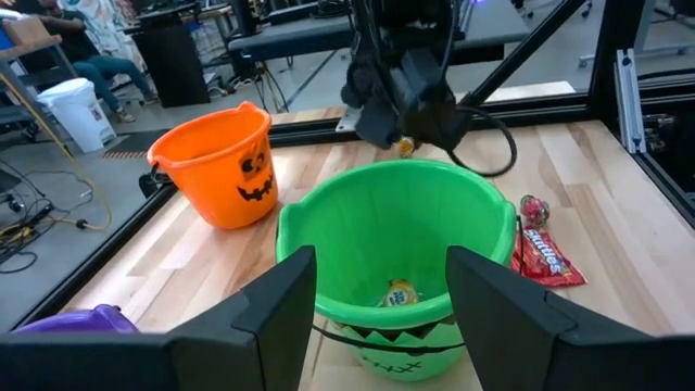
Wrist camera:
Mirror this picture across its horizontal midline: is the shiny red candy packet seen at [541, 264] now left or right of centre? Right.
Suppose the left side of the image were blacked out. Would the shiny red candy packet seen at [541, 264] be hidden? No.
